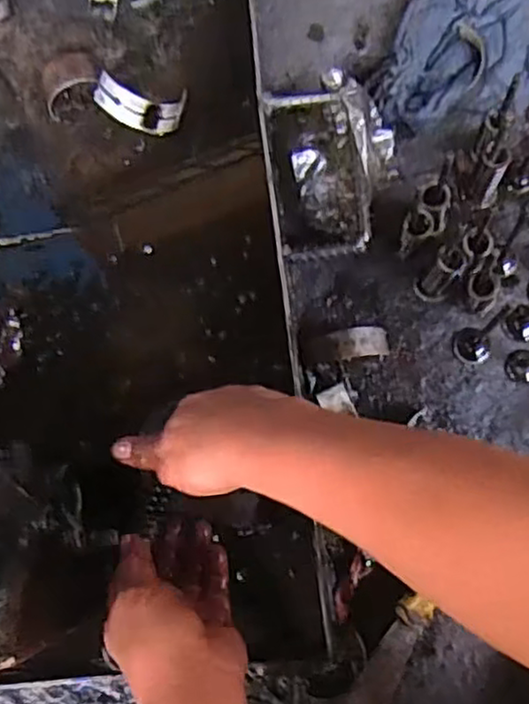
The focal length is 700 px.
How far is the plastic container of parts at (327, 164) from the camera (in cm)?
55.7
